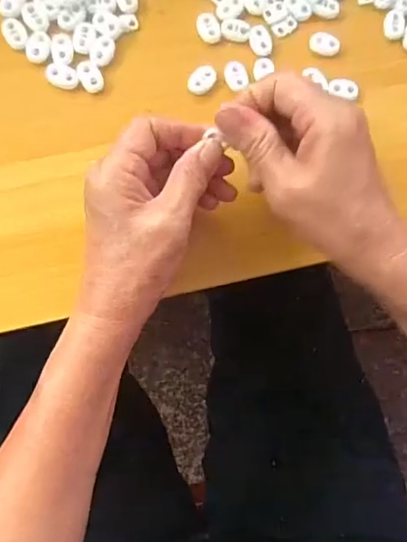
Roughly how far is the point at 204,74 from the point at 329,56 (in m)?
0.097

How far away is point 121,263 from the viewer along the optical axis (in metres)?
0.275

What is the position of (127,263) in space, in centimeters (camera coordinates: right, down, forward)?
(-4.2, -0.4, 27.4)

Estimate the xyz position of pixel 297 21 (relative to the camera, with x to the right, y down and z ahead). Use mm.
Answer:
(70, -186, 383)

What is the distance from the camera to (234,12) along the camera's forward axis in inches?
14.75

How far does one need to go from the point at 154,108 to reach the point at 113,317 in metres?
0.166

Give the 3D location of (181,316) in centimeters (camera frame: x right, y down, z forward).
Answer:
(-4.0, 8.0, 86.0)

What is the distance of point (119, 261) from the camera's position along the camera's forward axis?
0.275 metres

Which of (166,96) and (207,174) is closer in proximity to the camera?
(207,174)

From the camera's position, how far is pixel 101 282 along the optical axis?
28.0 centimetres

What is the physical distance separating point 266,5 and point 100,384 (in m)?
0.300

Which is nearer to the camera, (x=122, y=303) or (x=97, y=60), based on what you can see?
(x=122, y=303)

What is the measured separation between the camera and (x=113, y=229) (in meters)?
0.274

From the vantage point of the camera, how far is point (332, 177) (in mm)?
273

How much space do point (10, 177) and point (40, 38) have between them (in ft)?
0.340

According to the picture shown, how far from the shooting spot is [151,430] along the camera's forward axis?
0.489 metres

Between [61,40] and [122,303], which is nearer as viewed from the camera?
[122,303]

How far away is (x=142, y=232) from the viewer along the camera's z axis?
0.892 ft

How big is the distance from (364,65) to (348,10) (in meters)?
0.047

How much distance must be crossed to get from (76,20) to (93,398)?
10.38 inches

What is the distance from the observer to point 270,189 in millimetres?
285
